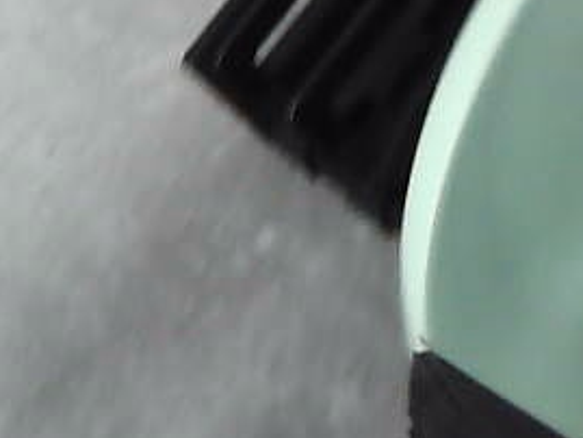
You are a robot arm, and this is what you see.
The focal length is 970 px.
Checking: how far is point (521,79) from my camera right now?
around 242 millimetres

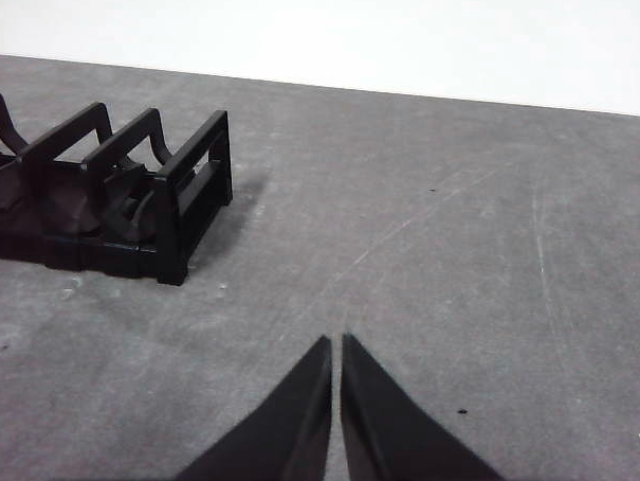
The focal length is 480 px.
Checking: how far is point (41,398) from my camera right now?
around 242 millimetres

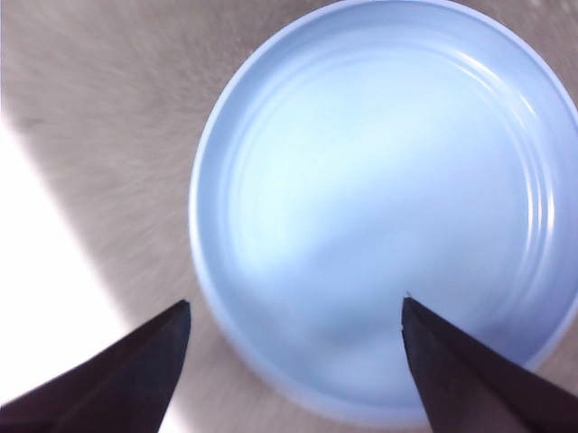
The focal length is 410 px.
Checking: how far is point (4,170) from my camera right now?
around 186 millimetres

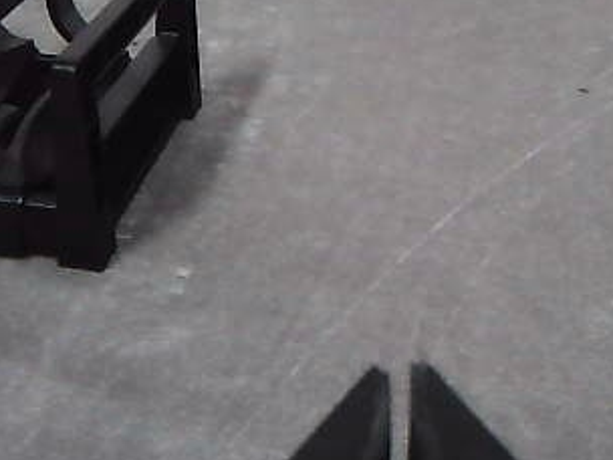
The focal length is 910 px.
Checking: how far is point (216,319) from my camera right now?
around 305 millimetres

